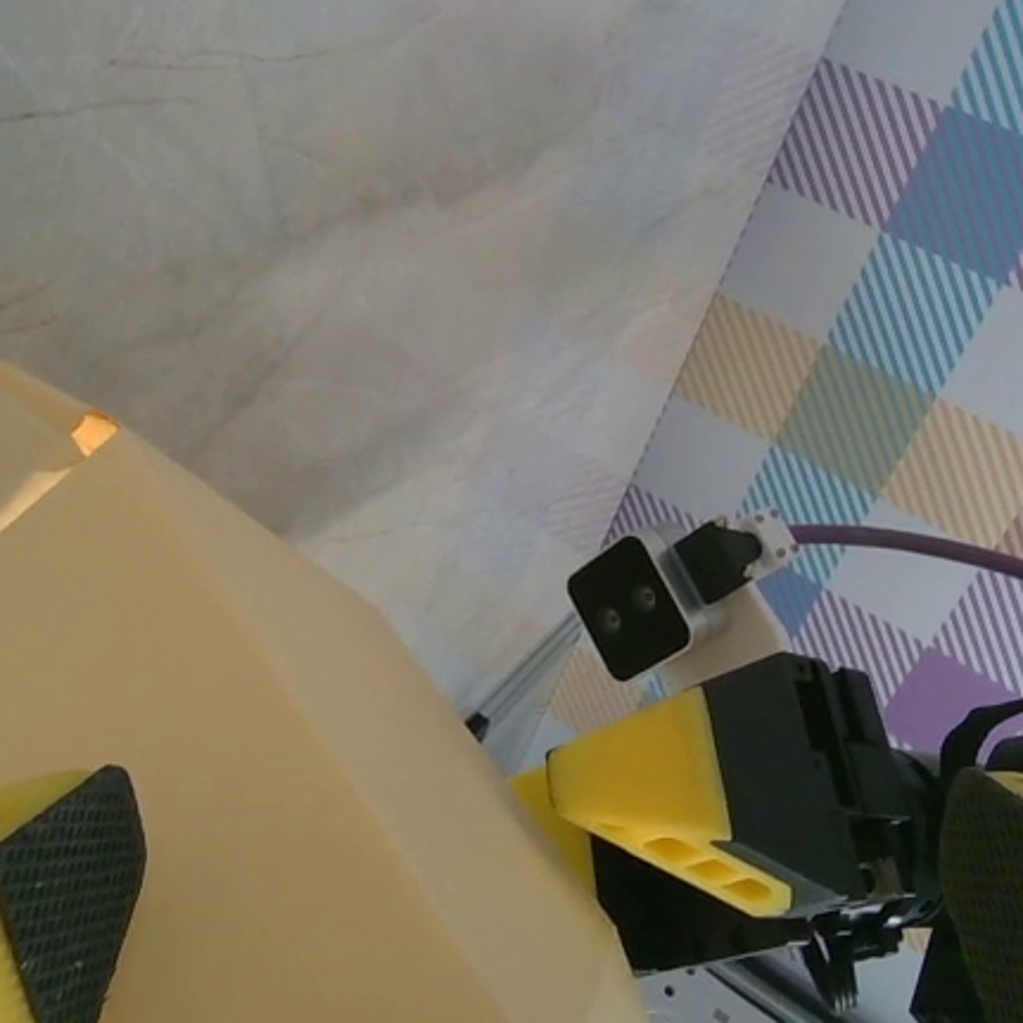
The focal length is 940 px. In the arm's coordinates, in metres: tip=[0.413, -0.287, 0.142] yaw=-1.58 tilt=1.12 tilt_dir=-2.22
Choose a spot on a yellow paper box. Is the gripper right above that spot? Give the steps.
Yellow paper box: pixel (67, 606)
Going straight down, the gripper lands: left of the picture
Gap right in the picture ≈ -0.006 m (measured parallel to the ground, though from here the point appears right of the landing spot)
Gap up in the picture ≈ -0.014 m
Picture right, in the arm's axes = (cos(yaw), sin(yaw)) = (cos(-1.58), sin(-1.58)) = (-0.009, -1.000)
Picture up, in the arm's axes = (-sin(yaw), cos(yaw)) = (1.000, -0.009)
Move = gap right × picture right + gap up × picture up = -0.006 × (-0.009, -1.000) + (-0.014) × (1.000, -0.009) = (-0.014, 0.006) m
New position = tip + move = (0.413, -0.287) + (-0.014, 0.006) = (0.399, -0.281) m
Distance to move = √((-0.014)² + 0.006²) = 0.015 m
Lined up (within 0.02 m)? 0.015 < 0.02, so yes
